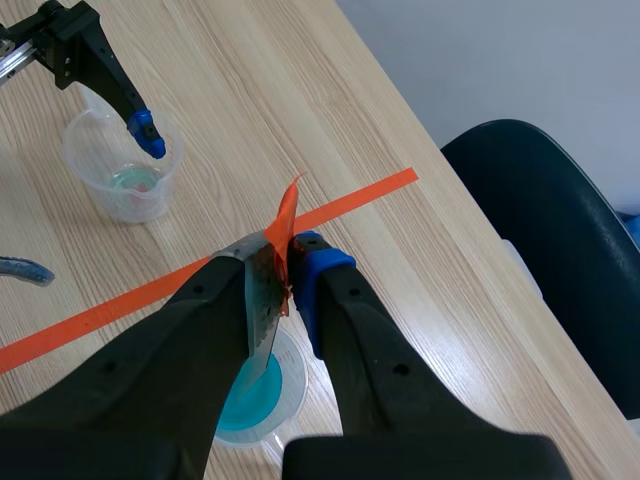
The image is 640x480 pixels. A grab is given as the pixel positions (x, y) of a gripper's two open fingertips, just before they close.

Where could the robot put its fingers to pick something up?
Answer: [[122, 229], [133, 185]]

